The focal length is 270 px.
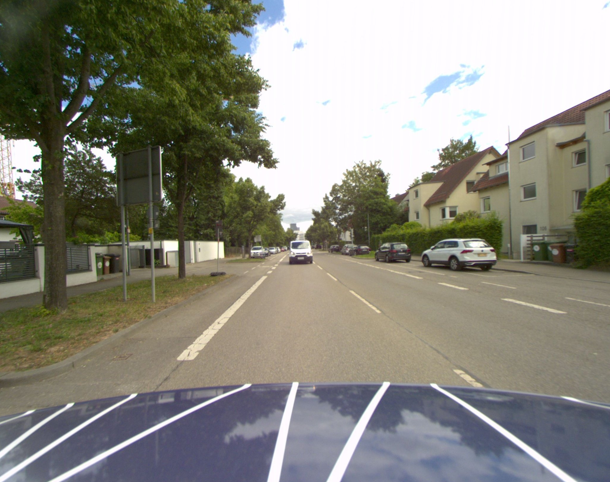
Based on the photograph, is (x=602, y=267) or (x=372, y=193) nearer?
(x=602, y=267)

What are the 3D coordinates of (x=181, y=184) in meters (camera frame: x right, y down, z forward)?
(-5.26, -2.39, 11.31)

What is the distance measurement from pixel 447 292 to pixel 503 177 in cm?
1914

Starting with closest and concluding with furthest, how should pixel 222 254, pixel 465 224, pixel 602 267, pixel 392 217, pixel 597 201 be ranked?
pixel 602 267, pixel 597 201, pixel 465 224, pixel 222 254, pixel 392 217

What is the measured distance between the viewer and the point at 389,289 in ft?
31.2

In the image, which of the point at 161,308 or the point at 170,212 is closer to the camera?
the point at 161,308

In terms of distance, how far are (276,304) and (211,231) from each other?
29.1 m

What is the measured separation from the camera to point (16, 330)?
15.8ft

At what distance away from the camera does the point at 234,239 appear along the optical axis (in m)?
40.4

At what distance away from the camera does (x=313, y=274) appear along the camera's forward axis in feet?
48.5

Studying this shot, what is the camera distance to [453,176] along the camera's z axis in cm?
3359

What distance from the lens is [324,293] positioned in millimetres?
9055

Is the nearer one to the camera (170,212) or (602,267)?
(602,267)

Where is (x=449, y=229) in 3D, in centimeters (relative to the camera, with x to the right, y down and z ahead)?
(1128, -91, 2160)

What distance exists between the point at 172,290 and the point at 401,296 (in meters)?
8.07

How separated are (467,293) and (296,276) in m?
7.90

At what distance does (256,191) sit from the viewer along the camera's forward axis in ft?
98.7

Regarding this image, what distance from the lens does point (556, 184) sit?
701 inches

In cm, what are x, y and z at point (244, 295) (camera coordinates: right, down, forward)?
(-212, 189, 918)

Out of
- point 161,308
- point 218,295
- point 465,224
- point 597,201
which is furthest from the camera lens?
point 465,224

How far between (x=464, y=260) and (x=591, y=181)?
30.4 ft

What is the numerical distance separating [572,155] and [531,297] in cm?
1571

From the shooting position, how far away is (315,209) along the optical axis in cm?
4691
